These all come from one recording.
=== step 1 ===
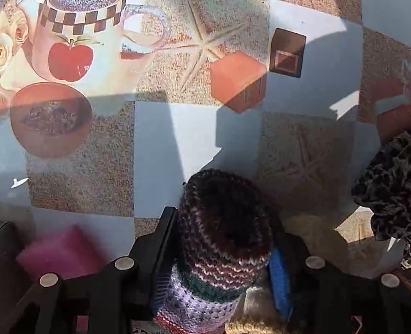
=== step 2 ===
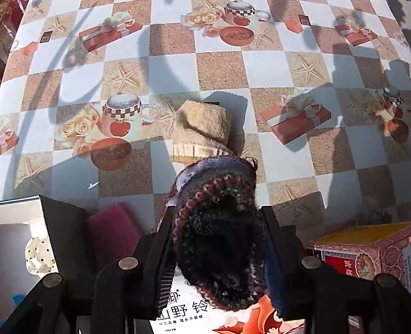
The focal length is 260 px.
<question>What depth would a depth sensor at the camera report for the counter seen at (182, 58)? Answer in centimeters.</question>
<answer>It's about 33.3 centimeters away.</answer>
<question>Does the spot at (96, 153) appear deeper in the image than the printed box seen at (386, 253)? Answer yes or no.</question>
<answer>Yes</answer>
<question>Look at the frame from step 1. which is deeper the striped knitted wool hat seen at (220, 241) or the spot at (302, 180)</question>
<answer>It would be the spot at (302, 180).</answer>
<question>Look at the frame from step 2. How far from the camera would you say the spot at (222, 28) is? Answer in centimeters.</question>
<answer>The spot at (222, 28) sits about 34.9 centimeters away.</answer>
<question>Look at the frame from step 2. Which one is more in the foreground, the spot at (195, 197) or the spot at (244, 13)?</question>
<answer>Closer: the spot at (195, 197)</answer>
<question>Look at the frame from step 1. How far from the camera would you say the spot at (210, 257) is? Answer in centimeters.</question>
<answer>About 8.7 centimeters from the camera.</answer>
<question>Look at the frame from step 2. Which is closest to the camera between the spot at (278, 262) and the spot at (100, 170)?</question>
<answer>Should be the spot at (278, 262).</answer>
